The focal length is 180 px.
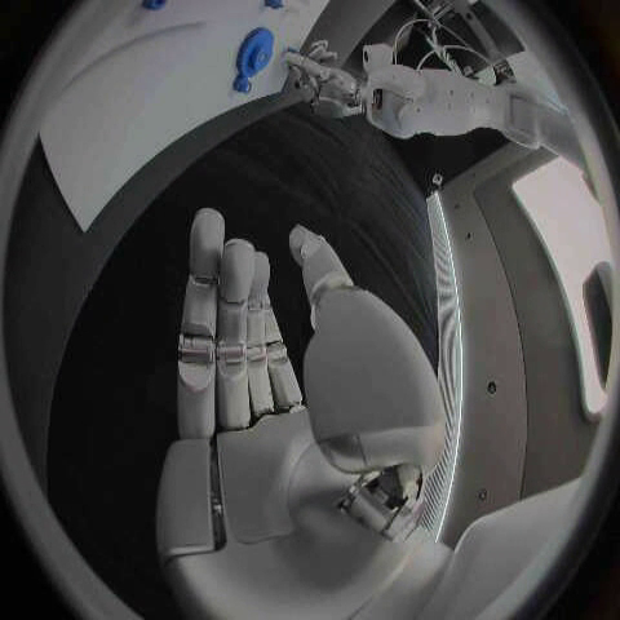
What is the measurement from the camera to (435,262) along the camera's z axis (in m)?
1.676

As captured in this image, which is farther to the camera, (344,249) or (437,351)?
(437,351)

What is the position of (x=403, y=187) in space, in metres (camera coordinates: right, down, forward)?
(1.128, -1.104, 1.607)

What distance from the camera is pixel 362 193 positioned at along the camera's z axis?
42.43 inches

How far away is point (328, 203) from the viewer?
33.99 inches

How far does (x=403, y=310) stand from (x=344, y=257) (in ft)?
1.884

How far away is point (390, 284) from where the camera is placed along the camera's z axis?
1.044 meters

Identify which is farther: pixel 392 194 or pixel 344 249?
pixel 392 194

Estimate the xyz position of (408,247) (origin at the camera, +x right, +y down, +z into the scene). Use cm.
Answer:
(91.3, -43.2, 132.5)

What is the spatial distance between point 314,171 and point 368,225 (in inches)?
17.41

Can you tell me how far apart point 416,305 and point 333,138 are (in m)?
1.207

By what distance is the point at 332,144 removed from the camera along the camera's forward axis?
1.020 m

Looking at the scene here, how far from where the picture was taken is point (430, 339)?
1.245 m

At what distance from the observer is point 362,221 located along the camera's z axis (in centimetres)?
99.9

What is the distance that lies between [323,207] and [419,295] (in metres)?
1.011

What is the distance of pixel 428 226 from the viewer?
1877 mm

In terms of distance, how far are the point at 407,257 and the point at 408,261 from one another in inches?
1.11

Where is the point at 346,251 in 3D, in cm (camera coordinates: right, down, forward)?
(21.9, -24.0, 86.6)

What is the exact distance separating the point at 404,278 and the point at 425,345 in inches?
17.99

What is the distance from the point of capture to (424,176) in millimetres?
2009

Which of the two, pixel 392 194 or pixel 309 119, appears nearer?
pixel 309 119
